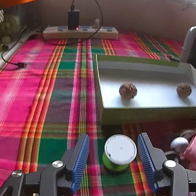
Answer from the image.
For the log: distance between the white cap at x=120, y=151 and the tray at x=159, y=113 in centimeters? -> 8.9
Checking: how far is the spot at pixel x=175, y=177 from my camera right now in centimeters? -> 5.8
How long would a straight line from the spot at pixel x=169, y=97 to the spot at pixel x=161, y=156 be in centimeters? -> 20.0
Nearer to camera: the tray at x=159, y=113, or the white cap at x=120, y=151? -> white cap
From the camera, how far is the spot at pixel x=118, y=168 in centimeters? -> 14.6
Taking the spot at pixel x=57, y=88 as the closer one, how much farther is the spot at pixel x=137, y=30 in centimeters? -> 32.5
